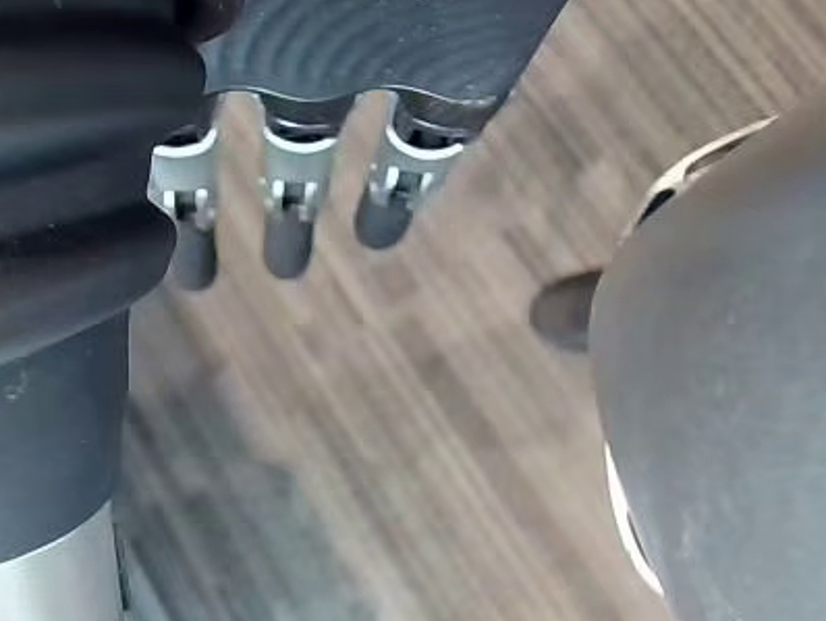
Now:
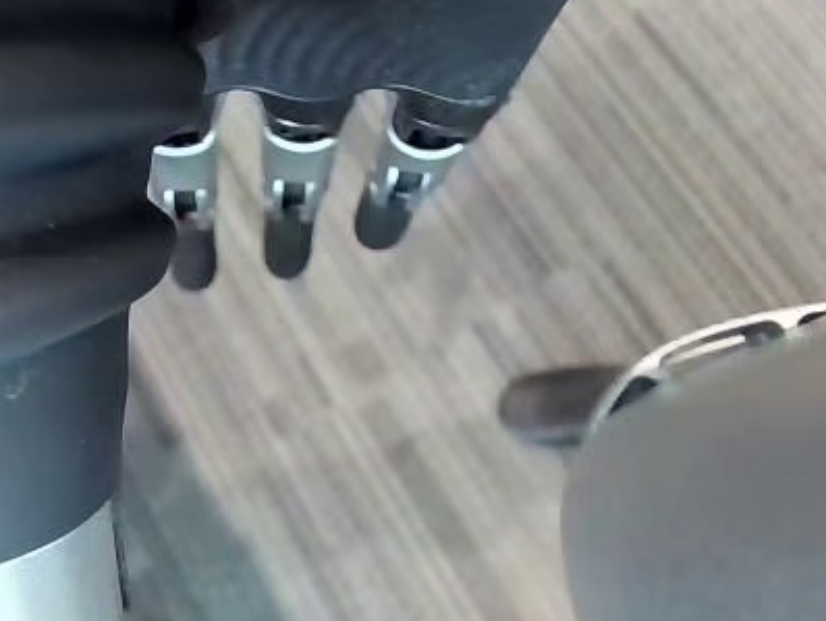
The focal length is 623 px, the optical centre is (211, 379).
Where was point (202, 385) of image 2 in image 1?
[239, 316]
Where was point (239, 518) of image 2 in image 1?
[281, 438]
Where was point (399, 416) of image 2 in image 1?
[430, 332]
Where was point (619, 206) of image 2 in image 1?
[658, 89]
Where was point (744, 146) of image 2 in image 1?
[799, 6]
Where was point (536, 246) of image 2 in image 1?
[567, 142]
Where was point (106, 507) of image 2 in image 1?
on the gripper
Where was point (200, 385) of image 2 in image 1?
[237, 316]
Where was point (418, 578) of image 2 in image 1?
[452, 486]
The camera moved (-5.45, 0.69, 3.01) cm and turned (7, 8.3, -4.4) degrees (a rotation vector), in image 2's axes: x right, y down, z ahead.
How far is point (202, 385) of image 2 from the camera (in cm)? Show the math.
Same point in image 1: (239, 316)
Lens distortion: small
Corrected for the turn = (239, 316) rotated by (-7, -8.3, 4.4) degrees = (150, 391)
Parallax in x = 150 − 202 = -52 px
Pixels from centre = 150 − 211 = -61 px
Depth = (focal length × move right − pixels from centre × move ahead) / parallax = (623 × (-5.45) − (-61) × 3.01) / (-52) = (-3395.35 − (-183.61)) / (-52) = -3211.74 / (-52) = 61.8 cm
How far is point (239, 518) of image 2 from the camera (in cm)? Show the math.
Same point in image 1: (281, 438)
Lens distortion: small
Corrected for the turn = (281, 438) rotated by (-7, -8.3, 4.4) degrees = (183, 517)
Parallax in x = 183 − 239 = -56 px
Pixels from centre = 183 − 211 = -28 px
Depth = (focal length × move right − pixels from centre × move ahead) / parallax = (623 × (-5.45) − (-28) × 3.01) / (-56) = (-3395.35 − (-84.28)) / (-56) = -3311.07 / (-56) = 59.1 cm
